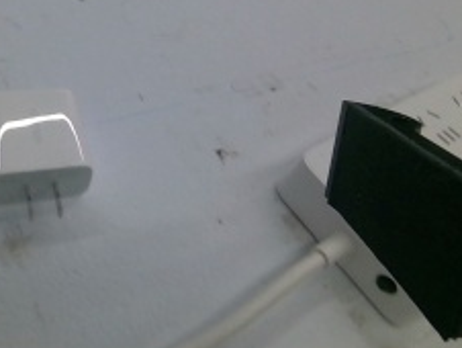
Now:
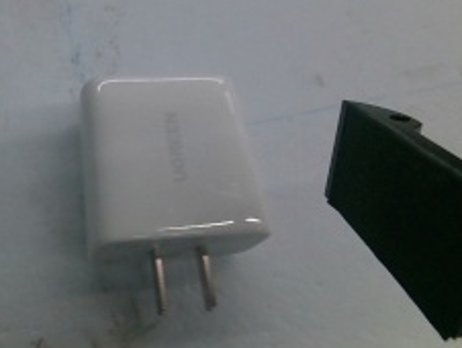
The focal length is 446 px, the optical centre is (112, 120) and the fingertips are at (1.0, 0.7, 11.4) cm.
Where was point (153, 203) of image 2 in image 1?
[22, 154]
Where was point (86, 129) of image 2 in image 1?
out of view
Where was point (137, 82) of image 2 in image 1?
[13, 93]
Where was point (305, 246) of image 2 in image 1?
[127, 188]
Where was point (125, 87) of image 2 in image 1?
[6, 95]
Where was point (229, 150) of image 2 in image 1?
[68, 126]
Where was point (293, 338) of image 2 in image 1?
[118, 237]
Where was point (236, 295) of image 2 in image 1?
[82, 216]
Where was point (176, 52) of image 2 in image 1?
[47, 82]
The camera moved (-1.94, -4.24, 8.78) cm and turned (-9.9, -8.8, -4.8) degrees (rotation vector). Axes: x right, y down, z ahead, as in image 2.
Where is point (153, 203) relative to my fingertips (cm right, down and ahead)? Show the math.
Match in image 1: (22, 154)
Lens distortion: small
Without the rotation = (22, 154) rotated by (9.9, 8.8, 4.8) degrees = (92, 72)
Parallax in y = 72 - 203 = -131 px
Pixels from centre = 72 - 120 = -48 px
Depth = (focal length · move down - pixels from centre · move ahead) / parallax = (446 · (-4.24) - (-48) · 8.78) / (-131) = (-1891.04 - (-421.44)) / (-131) = -1469.6 / (-131) = 11.2 cm
Right of the camera = (x - centre x) · depth / focal length = (153 - 112) · 11.2 / 446 = 1.0 cm
Down from the camera = (y - centre y) · depth / focal length = (203 - 120) · 11.2 / 446 = 2.1 cm
Offset = (right, down, depth) - fingertips = (1.0, 2.1, 11.2) - (1.0, 0.7, 11.4) = (0.0, 1.4, -0.2) cm
Would closing now pinch that exact spot? maybe
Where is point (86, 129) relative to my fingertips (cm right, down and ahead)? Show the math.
Match in image 1: out of view, so can't triangulate
Estimated depth ≈ 12.3 cm
Right of the camera = (x - centre x) · depth / focal length = (86 - 112) · 12.3 / 446 = -0.7 cm
Down from the camera = (y - centre y) · depth / focal length = (129 - 120) · 12.3 / 446 = 0.2 cm
Offset = (right, down, depth) - fingertips = (-0.7, 0.2, 12.3) - (1.0, 0.7, 11.4) = (-1.7, -0.5, 0.9) cm
Would closing now pinch that exact spot? maybe
